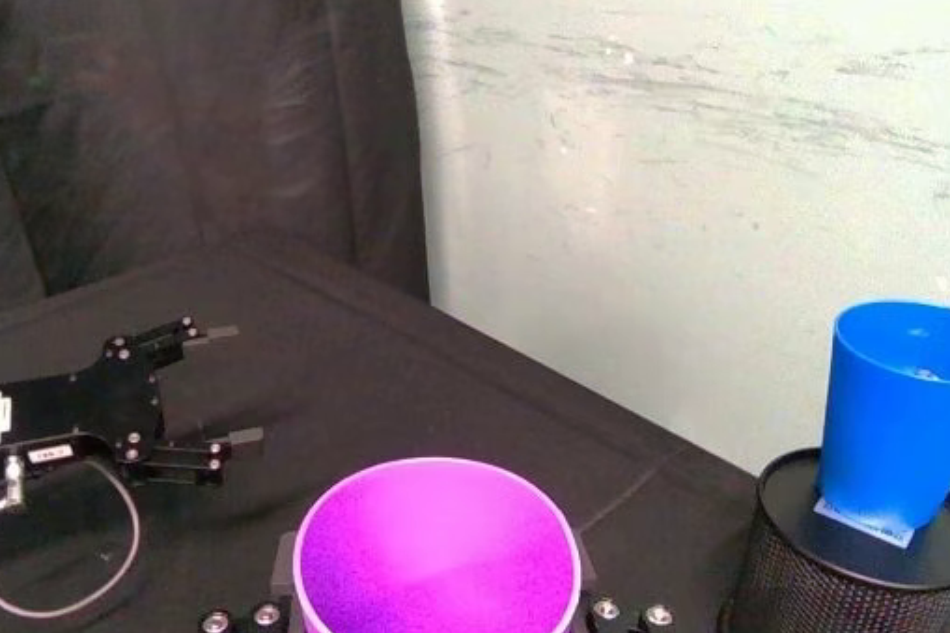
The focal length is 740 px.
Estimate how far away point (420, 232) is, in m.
1.047
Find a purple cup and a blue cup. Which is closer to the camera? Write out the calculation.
Purple cup: at (433, 590), depth ≈ 16.9 cm
Blue cup: at (898, 415), depth ≈ 27.4 cm
Compare the depths: 16.9 < 27.4
Answer: purple cup
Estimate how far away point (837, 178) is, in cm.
61.6
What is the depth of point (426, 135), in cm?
107.7
